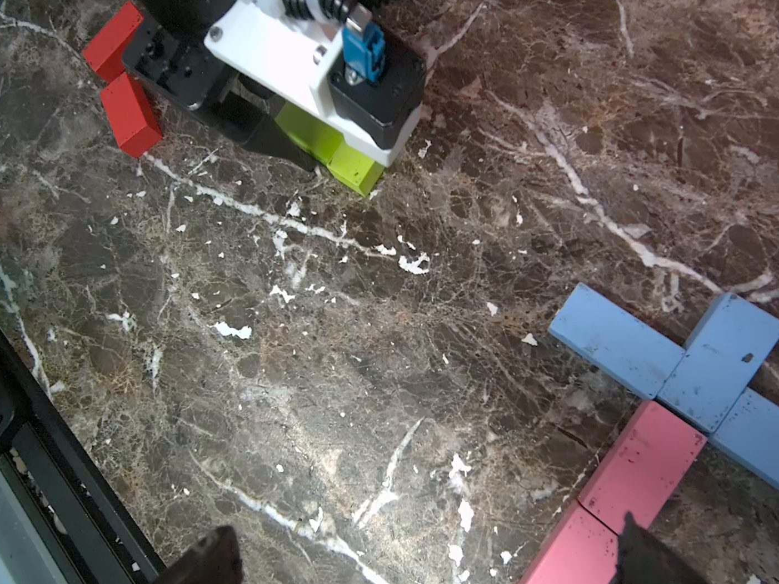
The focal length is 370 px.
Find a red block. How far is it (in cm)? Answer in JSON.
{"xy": [128, 109], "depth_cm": 30.3}
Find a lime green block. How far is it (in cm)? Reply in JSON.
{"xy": [313, 134], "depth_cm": 25.7}
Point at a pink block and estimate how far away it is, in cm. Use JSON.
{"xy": [565, 581], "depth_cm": 18.2}
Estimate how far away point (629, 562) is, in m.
0.088
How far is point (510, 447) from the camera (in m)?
0.211
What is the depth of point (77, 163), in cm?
32.9
